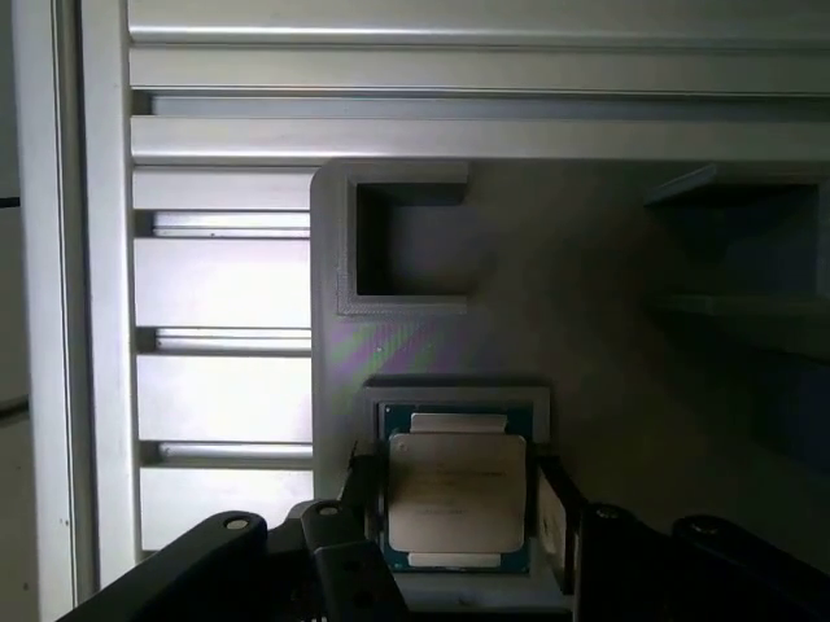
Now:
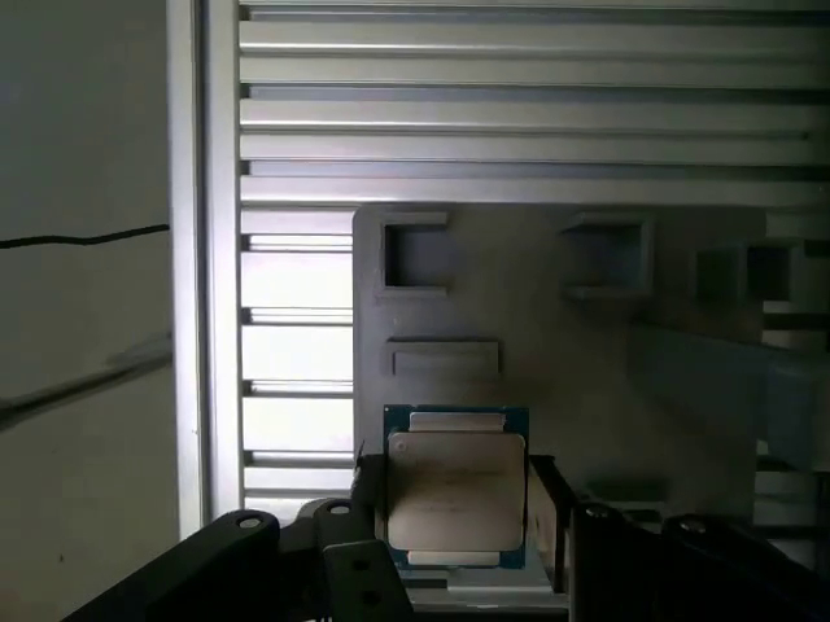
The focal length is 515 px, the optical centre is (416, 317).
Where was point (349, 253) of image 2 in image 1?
[306, 241]
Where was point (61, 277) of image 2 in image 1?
hidden
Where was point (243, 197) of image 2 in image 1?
[135, 151]
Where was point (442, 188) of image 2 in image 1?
[458, 136]
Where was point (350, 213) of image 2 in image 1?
[308, 176]
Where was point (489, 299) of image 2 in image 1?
[533, 317]
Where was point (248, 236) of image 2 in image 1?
[149, 214]
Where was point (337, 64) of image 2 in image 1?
out of view
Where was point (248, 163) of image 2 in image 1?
[149, 96]
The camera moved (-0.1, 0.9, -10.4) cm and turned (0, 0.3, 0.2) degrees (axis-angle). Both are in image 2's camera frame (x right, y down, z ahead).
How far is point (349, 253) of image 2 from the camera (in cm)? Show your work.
In image 1: (306, 241)
Lens distortion: small
Corrected for the turn = (306, 241) rotated by (0, -0.3, -0.2) degrees = (303, 241)
Shift in x = 303 - 349 = -46 px
Pixels from centre = 303 - 416 = -113 px
Depth = (focal length * move right - pixels from centre * move ahead) / shift = (515 * (-0.1) - (-113) * (-10.4)) / (-46) = (-51.5 - 1175.2) / (-46) = -1226.7 / (-46) = 26.7 cm
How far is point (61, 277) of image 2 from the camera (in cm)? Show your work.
In image 1: hidden, so can't triangulate
Depth: about 111.2 cm
